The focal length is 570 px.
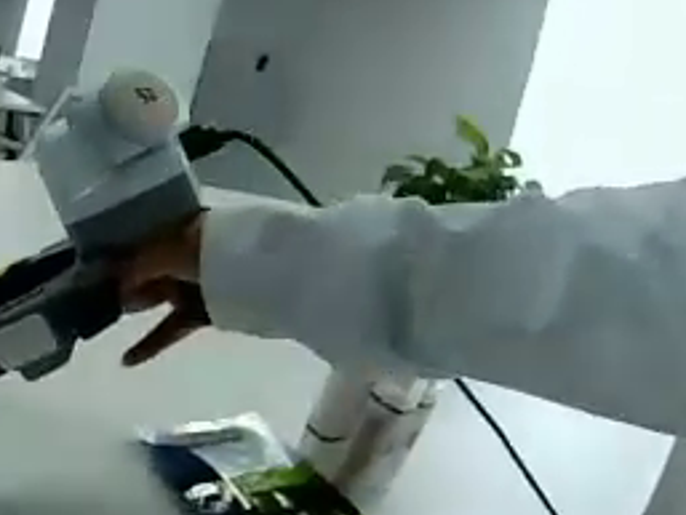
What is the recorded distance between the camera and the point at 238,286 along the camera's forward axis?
0.26m

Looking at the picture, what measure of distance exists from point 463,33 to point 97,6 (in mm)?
1892

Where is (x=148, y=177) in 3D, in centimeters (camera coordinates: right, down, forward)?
(-8.5, -3.7, 23.9)

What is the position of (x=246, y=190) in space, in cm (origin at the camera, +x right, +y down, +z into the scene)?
(-60.2, -42.8, 357.5)

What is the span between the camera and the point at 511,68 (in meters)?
2.68

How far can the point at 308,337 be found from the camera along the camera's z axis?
258 millimetres

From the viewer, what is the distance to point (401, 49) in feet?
10.01

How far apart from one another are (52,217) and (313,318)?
2.089 ft

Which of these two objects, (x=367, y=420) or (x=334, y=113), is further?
(x=334, y=113)

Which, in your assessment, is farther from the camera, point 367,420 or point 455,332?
point 367,420

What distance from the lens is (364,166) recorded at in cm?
314.5

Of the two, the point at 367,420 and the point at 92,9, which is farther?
the point at 92,9

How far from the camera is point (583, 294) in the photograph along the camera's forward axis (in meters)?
0.22

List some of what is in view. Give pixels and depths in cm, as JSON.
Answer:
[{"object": "sleeve", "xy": [548, 300], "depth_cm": 22.2}]

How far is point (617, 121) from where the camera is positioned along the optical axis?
238.3 cm

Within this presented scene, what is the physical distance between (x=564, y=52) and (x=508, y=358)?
2.75 metres

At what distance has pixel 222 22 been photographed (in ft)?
12.75

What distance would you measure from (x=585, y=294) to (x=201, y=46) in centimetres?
318.9
